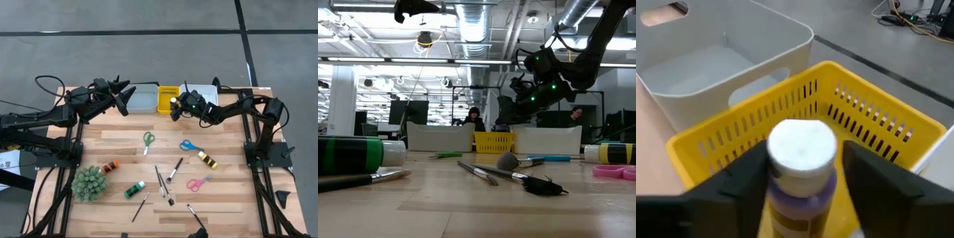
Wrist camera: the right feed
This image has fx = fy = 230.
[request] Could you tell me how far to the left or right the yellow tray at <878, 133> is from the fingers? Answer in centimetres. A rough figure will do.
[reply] 7 cm to the right
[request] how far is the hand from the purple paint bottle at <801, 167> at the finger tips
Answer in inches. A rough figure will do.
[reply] 1 in
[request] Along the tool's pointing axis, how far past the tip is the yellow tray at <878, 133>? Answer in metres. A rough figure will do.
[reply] 0.08 m
